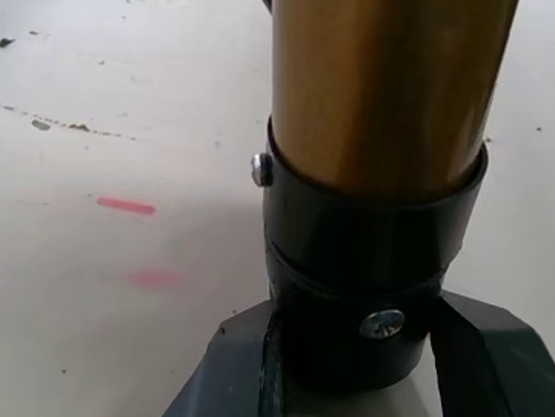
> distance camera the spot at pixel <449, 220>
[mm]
76
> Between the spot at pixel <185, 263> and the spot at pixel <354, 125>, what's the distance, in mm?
58
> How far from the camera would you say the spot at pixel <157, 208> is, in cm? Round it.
13
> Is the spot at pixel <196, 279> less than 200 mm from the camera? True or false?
true
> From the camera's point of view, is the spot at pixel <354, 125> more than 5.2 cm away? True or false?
true
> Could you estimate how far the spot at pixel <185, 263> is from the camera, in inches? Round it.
5
